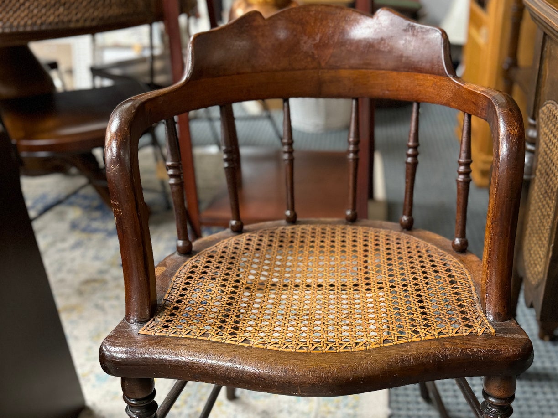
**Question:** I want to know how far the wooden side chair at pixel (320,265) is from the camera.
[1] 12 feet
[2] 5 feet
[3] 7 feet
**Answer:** 2

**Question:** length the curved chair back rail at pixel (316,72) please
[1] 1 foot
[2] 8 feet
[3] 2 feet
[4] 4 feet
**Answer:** 3

